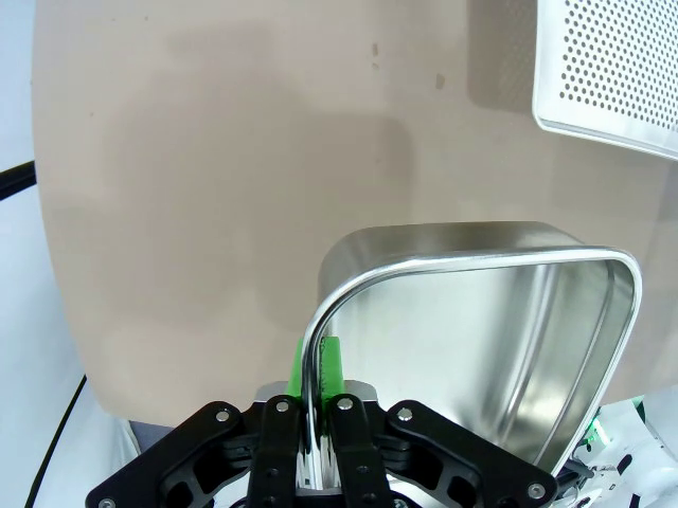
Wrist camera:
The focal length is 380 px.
pixel 195,168 depth: 12.1 inches
the tub at 478,349 distance from lens: 7.4 inches
camera depth of pixel 59,255: 12.9 inches
direct distance pixel 105,458–the tub at 478,349: 74.3 inches
camera range to pixel 622,302: 5.2 inches
